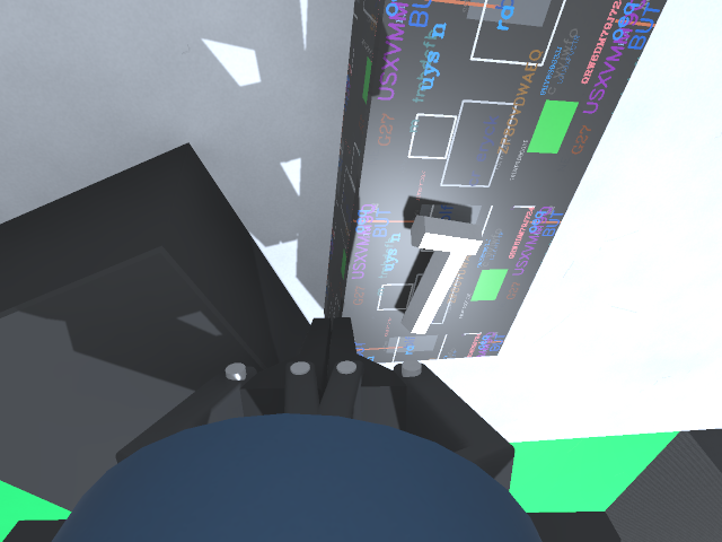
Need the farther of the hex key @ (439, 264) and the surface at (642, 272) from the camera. The surface at (642, 272)
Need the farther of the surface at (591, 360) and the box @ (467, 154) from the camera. The surface at (591, 360)
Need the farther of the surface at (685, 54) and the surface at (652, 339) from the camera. The surface at (652, 339)
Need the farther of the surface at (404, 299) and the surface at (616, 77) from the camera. The surface at (404, 299)
